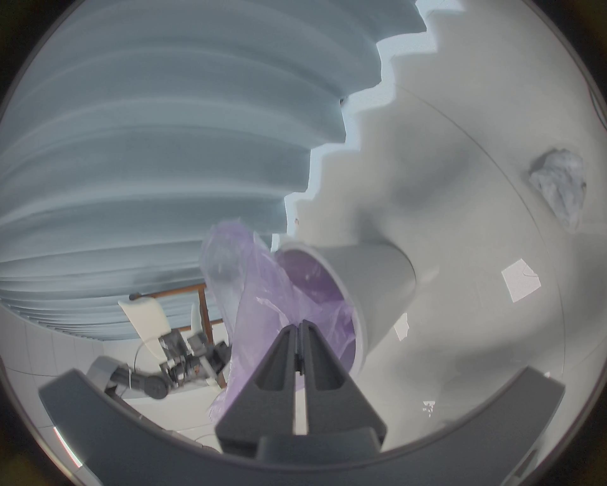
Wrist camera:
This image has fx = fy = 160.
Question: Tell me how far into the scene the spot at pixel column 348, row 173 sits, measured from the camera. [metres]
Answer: Depth: 0.409 m.

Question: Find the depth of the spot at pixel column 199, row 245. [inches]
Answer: 24.2 in, roughly.

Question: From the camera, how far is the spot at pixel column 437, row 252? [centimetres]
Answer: I'd say 25.9 cm.

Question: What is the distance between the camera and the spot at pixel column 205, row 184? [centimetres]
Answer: Close to 36.8 cm.

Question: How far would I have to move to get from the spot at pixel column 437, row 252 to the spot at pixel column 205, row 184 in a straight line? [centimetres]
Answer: Roughly 54.4 cm.

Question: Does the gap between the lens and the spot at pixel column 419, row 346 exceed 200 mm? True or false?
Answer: true

